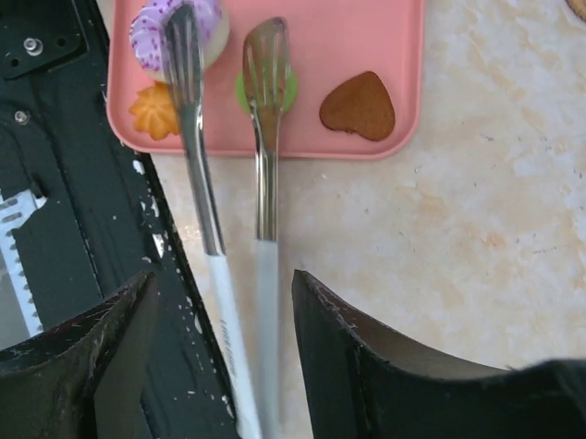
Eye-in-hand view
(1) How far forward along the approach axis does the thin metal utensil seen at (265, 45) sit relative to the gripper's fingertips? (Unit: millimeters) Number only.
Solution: 184
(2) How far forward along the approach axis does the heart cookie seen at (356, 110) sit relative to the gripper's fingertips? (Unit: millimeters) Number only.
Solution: 156
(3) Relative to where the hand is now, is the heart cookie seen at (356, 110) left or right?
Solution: right
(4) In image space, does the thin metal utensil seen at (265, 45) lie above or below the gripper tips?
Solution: above
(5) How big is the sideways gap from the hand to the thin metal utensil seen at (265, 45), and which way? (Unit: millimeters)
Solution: right 25
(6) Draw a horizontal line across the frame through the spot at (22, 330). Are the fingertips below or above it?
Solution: above
